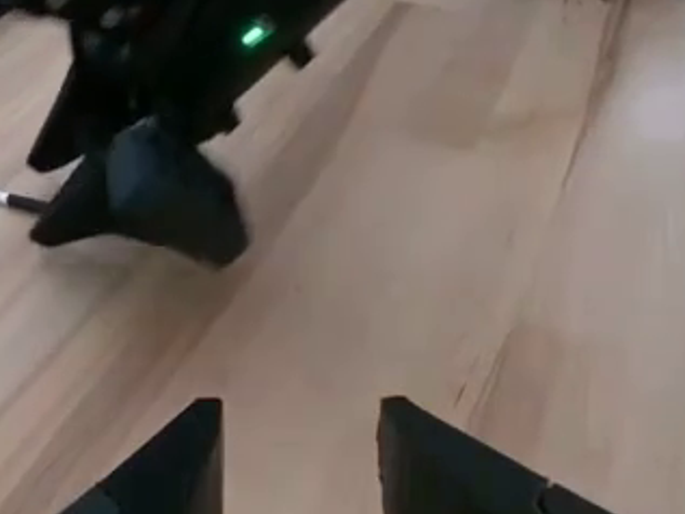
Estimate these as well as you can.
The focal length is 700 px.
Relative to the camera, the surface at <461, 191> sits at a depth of 14 inches.
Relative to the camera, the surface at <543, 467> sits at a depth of 10 inches.
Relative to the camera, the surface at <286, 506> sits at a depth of 9 inches.
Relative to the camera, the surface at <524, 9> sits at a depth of 20 inches.
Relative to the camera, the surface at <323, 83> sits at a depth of 17 inches.
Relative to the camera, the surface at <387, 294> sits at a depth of 12 inches.
